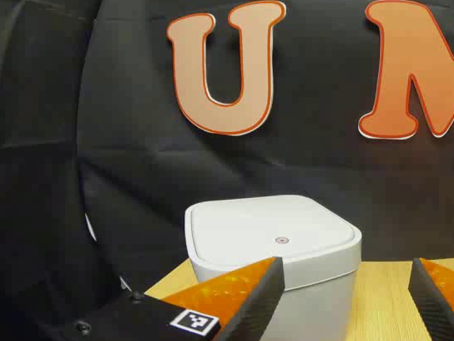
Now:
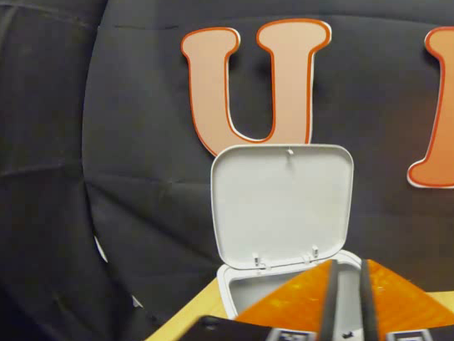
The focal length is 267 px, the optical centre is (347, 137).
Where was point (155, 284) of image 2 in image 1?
[138, 259]
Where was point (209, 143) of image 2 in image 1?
[188, 111]
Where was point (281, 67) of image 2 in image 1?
[247, 40]
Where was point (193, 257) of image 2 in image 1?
[173, 230]
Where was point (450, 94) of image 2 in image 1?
[390, 54]
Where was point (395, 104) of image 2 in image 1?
[343, 65]
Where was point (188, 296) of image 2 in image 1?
[171, 270]
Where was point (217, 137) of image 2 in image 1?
[195, 105]
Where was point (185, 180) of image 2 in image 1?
[168, 148]
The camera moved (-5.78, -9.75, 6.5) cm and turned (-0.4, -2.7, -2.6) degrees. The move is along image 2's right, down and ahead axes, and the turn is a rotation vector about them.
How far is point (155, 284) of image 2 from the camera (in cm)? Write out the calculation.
In image 1: (138, 259)
Lens distortion: too large to triangulate
Estimated depth: about 50.0 cm
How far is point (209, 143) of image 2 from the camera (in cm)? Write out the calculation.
In image 1: (188, 111)
Lens distortion: too large to triangulate
Estimated depth: about 47.5 cm
